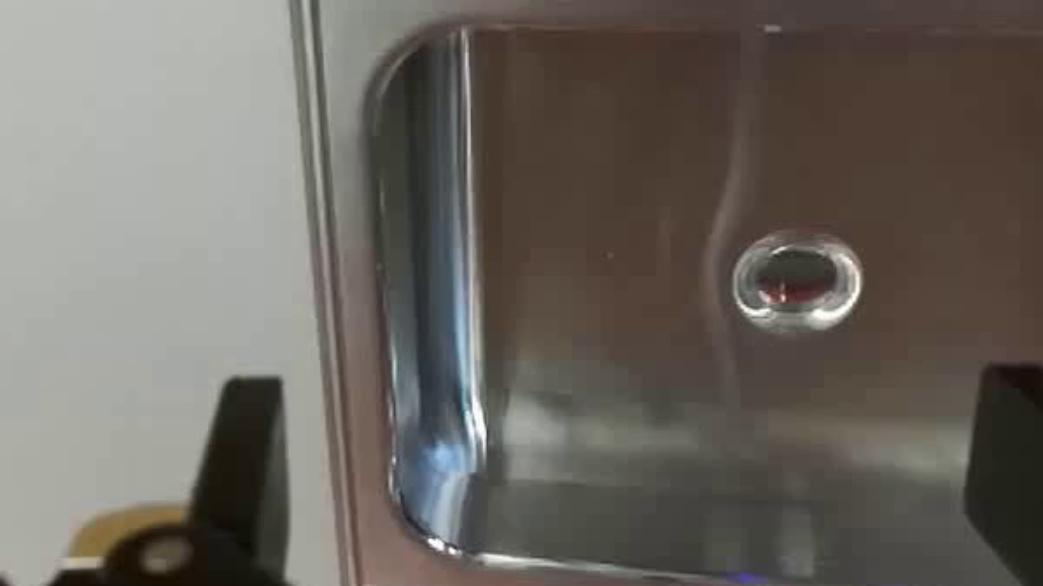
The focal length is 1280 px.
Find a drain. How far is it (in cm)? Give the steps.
Position in the image: (800, 275)
Endpoints: (732, 282), (861, 282)
Size in pixels = 861 - 732 = 129 px
Real size ~ 6.8 cm
Distance from the camera = focal length * real size / size in pixels = 1280 * 6.8 / 129 = 67.5 cm
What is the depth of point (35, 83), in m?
0.603
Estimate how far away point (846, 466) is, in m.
0.734
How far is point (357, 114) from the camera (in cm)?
57.5
